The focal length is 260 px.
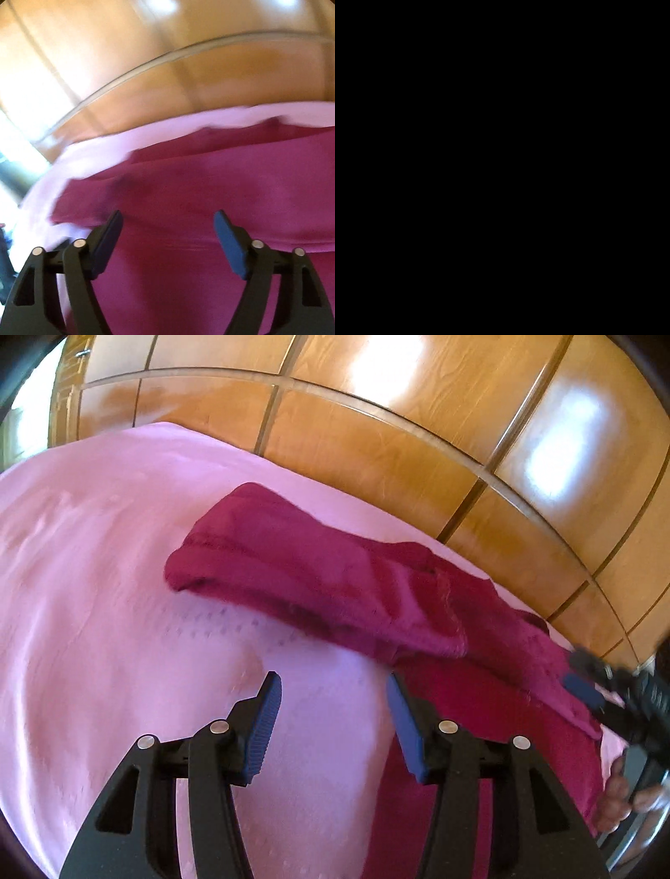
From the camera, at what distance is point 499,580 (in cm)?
47.3

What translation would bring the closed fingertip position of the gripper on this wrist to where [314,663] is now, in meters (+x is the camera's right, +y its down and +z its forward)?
(-0.014, -0.003, 0.034)

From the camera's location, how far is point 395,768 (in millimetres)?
134

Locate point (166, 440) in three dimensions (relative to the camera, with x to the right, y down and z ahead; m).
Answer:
(-0.312, -0.318, 0.311)

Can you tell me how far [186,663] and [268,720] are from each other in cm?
7.5

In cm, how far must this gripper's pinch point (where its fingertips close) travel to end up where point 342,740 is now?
4.1

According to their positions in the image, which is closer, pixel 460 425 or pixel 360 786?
pixel 360 786

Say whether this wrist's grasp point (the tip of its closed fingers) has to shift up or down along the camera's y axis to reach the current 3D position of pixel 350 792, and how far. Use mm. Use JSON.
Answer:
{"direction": "down", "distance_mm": 65}

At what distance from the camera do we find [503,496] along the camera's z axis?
1.173 feet

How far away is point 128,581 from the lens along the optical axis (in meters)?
0.141

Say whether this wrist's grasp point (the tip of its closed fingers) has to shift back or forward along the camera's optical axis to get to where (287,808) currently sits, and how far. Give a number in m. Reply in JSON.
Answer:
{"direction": "back", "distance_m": 0.029}

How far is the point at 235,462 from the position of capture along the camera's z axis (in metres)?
0.326

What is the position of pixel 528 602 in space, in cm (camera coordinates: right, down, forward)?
(45.5, -2.5, 48.5)

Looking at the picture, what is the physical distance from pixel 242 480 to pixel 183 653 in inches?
10.09

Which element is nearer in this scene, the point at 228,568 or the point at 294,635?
the point at 228,568

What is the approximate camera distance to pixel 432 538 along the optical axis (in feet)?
1.364

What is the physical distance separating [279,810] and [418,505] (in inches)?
18.68

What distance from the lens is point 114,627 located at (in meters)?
0.119

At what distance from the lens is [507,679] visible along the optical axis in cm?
21.0

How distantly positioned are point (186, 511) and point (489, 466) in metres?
0.458

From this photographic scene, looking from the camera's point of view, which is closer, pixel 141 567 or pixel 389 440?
pixel 141 567

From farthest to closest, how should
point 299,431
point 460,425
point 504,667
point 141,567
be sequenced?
point 299,431
point 460,425
point 504,667
point 141,567

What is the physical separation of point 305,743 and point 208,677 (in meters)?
0.066

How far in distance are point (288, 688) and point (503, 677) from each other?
204mm

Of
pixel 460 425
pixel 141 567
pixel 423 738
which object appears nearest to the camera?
pixel 423 738

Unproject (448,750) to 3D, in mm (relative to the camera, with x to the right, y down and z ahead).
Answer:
(35, 43, 66)

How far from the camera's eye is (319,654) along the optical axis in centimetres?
17.0
